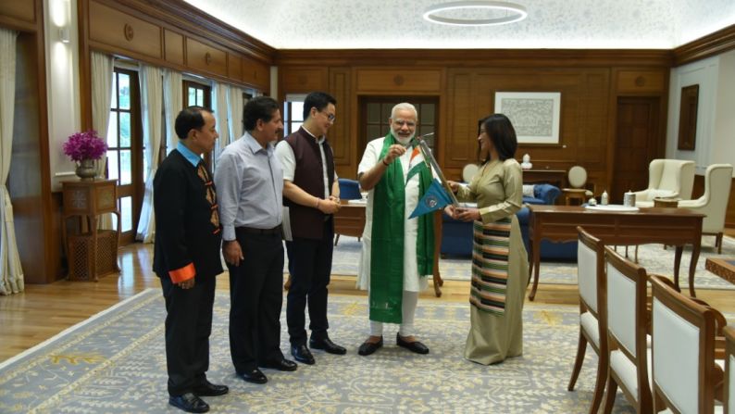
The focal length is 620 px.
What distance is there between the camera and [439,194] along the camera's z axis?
11.4 ft

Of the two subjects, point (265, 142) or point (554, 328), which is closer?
point (265, 142)

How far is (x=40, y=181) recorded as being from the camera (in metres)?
5.46

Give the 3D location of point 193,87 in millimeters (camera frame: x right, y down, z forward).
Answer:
(-2504, -1714, 8852)

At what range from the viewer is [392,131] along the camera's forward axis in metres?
3.62

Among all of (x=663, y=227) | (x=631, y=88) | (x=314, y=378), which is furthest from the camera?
(x=631, y=88)

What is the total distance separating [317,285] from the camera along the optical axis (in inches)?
148

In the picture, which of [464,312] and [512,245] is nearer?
[512,245]

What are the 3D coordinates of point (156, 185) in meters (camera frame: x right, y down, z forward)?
(-0.94, -0.10, 2.75)

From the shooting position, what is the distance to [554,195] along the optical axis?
7715 millimetres

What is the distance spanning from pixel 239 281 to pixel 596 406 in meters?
1.86

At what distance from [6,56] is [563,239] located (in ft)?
16.3

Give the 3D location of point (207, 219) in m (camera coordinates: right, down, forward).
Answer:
(-0.74, 0.06, 2.88)

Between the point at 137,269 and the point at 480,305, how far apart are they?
3955mm

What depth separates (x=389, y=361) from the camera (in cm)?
370

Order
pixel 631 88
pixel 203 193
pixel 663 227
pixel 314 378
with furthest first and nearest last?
pixel 631 88, pixel 663 227, pixel 314 378, pixel 203 193

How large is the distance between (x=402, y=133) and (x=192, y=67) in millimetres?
5554

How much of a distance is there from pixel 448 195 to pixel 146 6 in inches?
198

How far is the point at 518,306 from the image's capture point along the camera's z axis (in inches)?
144

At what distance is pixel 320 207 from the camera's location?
348 cm

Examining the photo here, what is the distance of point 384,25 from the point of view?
37.7 feet

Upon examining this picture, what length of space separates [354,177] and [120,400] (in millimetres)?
8869

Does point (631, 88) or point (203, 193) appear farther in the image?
point (631, 88)
